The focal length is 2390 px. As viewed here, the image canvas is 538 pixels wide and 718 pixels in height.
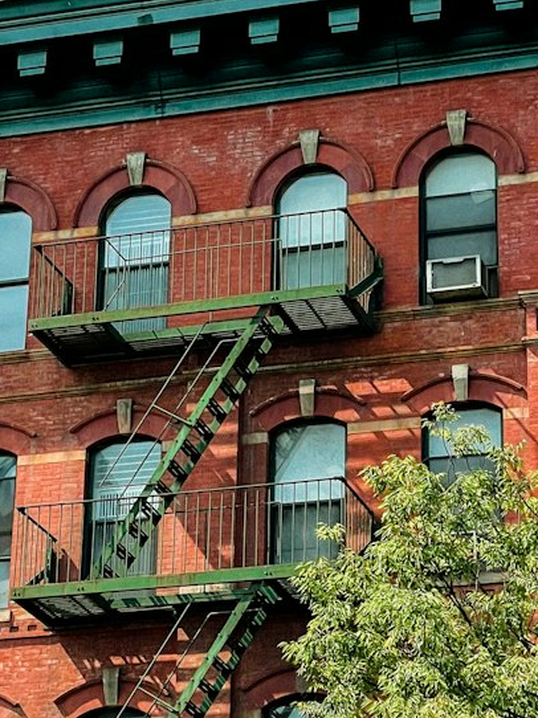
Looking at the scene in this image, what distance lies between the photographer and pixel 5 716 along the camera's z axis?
29.3m

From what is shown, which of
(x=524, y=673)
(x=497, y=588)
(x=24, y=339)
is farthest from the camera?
(x=24, y=339)

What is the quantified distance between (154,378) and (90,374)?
0.92 meters

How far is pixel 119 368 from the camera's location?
30490 millimetres

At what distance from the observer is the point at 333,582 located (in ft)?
68.8

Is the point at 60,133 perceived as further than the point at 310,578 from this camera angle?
Yes

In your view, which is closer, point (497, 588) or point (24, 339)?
point (497, 588)

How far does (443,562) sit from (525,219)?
9.92 meters

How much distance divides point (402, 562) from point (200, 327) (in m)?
9.87

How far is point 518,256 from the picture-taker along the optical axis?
2939 centimetres

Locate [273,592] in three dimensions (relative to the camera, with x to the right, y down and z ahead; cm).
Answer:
(5, 273, 2801)

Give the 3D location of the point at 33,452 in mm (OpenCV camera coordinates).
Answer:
(-2997, 1189, 30469)

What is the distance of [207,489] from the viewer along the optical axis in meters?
29.4

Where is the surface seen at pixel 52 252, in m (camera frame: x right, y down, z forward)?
(-2.86, -1.41, 31.45)

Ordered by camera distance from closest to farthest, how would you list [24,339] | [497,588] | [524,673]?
[524,673] < [497,588] < [24,339]

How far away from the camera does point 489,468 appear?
92.4 feet

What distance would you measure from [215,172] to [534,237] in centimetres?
442

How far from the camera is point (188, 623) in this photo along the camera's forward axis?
28.9m

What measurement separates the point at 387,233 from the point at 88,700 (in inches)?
270

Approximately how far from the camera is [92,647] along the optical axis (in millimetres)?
29282

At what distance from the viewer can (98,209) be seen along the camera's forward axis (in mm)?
31532

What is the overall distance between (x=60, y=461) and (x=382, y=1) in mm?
7155
